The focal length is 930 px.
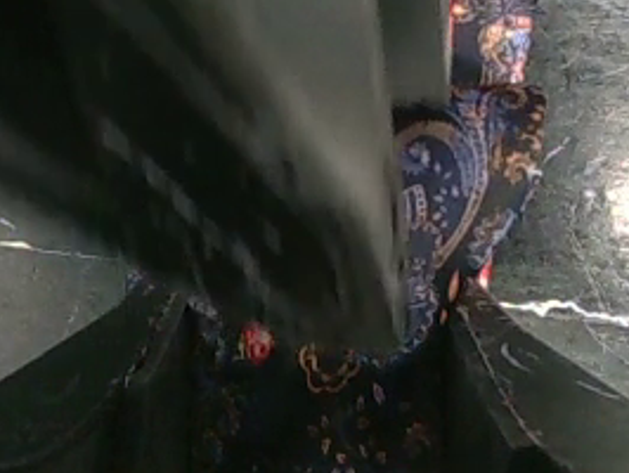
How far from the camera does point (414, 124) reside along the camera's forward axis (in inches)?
4.35

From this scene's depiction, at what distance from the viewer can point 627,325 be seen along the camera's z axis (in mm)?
155

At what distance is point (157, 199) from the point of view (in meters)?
0.072

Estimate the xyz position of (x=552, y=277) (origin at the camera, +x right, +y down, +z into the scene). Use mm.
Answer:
(40, 7, 154)

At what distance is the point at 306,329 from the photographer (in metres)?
0.088

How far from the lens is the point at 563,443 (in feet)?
0.245

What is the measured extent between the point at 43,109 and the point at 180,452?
0.180 ft

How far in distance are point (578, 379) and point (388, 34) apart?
4.1 cm

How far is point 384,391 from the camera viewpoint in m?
0.119

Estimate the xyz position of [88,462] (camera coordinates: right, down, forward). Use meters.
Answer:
(-0.016, 0.016, 0.069)

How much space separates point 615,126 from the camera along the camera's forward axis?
0.142m

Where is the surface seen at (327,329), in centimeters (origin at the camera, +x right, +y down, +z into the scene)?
(0.1, 0.8, 8.7)

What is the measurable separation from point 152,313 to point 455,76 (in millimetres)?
49

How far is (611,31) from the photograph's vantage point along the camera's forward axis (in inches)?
5.39

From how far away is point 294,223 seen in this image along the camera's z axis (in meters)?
0.072
